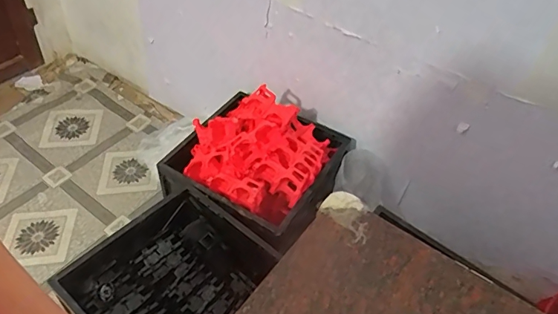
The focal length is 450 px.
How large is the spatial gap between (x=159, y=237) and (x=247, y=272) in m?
0.26

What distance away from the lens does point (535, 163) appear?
121.5 cm

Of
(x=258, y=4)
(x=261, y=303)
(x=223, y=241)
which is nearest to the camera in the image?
(x=261, y=303)

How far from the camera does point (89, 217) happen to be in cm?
153.0

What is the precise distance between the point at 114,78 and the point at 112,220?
759 mm

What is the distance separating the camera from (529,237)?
1.36 meters

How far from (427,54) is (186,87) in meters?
0.94

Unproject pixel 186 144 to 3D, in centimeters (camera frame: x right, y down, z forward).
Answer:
(-27.9, -3.8, 132.4)

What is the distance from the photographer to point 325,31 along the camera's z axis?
4.181 feet

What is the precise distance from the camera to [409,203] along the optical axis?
59.06 inches

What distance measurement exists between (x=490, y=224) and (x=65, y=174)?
148.8 centimetres

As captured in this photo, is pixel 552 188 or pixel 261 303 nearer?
pixel 261 303

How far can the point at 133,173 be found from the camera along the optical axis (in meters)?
1.67

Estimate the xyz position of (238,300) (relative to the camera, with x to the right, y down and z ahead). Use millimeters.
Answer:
(-99, 347, 1067)

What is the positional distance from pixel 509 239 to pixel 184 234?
3.241 feet

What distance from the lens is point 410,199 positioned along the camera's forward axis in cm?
149.3

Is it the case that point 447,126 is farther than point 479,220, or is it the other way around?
point 479,220

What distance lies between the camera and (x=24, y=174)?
63.20 inches

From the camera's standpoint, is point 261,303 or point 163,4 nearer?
point 261,303

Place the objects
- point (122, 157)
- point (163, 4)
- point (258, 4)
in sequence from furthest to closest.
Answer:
1. point (122, 157)
2. point (163, 4)
3. point (258, 4)

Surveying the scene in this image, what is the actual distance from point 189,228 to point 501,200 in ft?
2.99

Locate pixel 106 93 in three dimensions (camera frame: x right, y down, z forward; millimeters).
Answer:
(-777, -284, 1972)

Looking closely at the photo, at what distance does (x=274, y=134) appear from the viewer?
124.0cm
